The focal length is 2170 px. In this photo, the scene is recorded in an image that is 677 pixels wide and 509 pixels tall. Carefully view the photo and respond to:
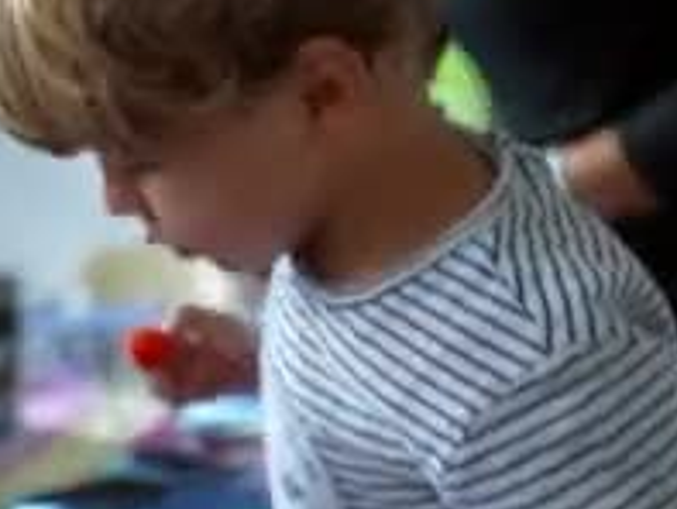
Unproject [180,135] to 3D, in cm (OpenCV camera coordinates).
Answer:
(-7, -5, 95)

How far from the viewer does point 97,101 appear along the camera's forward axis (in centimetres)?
93

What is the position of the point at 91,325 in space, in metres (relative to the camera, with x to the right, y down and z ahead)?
(-0.26, 0.08, 2.30)

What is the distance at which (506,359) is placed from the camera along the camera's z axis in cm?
90

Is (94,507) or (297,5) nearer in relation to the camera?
(297,5)

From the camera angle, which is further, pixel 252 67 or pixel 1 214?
pixel 1 214

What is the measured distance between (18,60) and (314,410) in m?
0.21

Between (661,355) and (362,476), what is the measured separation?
144 mm

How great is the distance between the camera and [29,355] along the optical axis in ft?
7.72

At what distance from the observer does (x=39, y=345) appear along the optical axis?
2.34 meters

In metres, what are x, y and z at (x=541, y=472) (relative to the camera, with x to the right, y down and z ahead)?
(0.08, 0.09, 0.89)

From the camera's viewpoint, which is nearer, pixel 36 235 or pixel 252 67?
pixel 252 67

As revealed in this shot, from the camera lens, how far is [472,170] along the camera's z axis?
98 centimetres

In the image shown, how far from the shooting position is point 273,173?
3.15 ft

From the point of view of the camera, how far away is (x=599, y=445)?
2.90 feet

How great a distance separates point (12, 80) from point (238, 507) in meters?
0.72

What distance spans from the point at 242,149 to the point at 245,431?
102cm

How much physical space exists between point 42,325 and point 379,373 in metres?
1.48

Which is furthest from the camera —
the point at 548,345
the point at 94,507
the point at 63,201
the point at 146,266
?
the point at 63,201

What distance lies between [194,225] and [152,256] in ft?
6.76

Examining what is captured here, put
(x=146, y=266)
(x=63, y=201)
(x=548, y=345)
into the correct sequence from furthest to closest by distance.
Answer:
(x=63, y=201)
(x=146, y=266)
(x=548, y=345)

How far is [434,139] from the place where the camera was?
3.24ft

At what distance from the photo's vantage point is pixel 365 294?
964 mm
